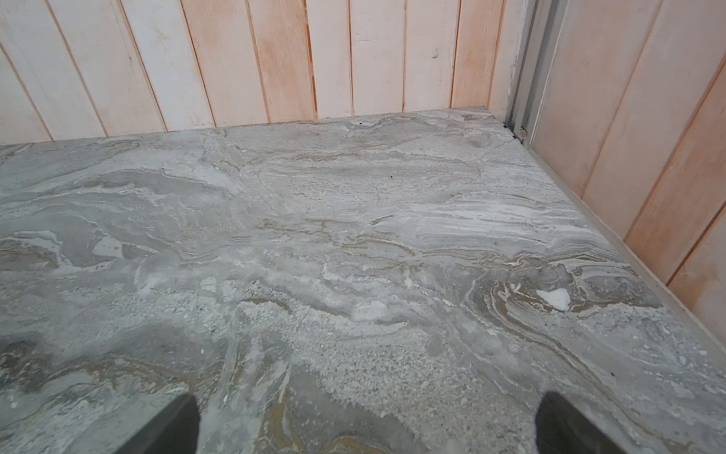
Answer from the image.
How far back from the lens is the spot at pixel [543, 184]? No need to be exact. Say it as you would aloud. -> thirty-four centimetres
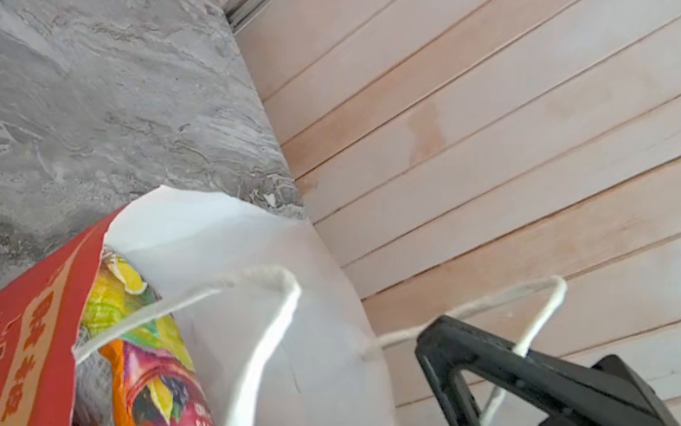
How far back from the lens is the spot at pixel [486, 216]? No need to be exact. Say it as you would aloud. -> seventy-seven centimetres
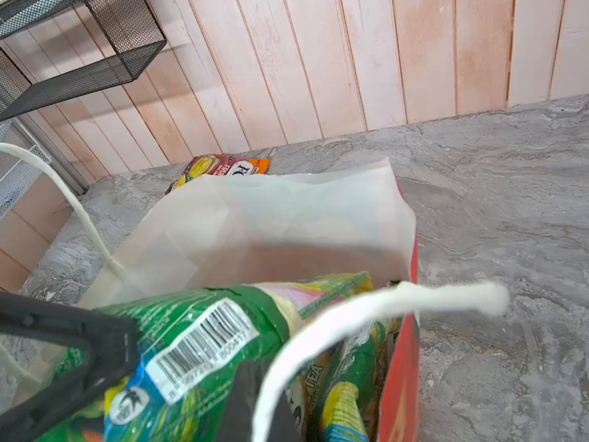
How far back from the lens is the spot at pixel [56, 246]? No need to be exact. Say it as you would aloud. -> seventy centimetres
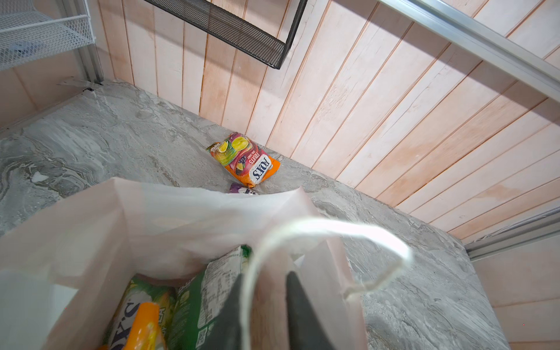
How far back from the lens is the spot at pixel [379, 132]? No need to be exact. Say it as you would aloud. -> forty-six centimetres
